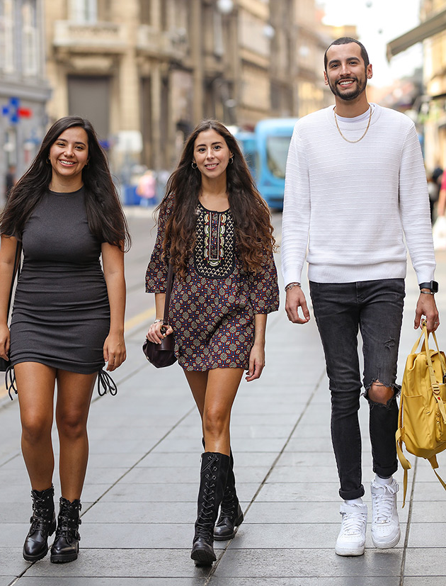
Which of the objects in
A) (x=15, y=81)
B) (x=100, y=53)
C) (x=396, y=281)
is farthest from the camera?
(x=100, y=53)

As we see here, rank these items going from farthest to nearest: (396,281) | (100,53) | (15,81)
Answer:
(100,53) > (15,81) > (396,281)

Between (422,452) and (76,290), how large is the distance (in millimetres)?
1508

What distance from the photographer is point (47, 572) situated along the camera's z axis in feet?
15.8

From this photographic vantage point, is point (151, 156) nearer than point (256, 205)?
No

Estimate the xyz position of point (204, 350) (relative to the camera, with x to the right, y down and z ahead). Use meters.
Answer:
(-0.07, 0.23, 4.97)

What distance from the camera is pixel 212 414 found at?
16.0 ft

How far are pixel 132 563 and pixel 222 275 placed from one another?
1185 mm

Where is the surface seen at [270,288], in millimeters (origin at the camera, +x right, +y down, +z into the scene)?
(192, -20, 5020)

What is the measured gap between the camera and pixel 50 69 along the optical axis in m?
55.9

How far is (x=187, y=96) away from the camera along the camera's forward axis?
6841cm

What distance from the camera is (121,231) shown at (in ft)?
16.7

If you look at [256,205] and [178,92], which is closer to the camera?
[256,205]

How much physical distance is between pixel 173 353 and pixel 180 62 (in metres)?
60.4

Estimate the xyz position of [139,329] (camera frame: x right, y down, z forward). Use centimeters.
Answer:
(-86, 38, 1280)

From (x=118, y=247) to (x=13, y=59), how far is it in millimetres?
41954

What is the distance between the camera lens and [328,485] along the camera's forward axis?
6062mm

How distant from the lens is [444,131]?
4935 cm

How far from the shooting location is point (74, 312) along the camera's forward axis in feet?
16.5

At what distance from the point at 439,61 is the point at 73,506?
48711 millimetres

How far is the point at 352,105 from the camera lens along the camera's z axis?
4851 millimetres

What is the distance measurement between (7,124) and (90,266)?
40003 millimetres

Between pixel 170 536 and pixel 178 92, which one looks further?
pixel 178 92
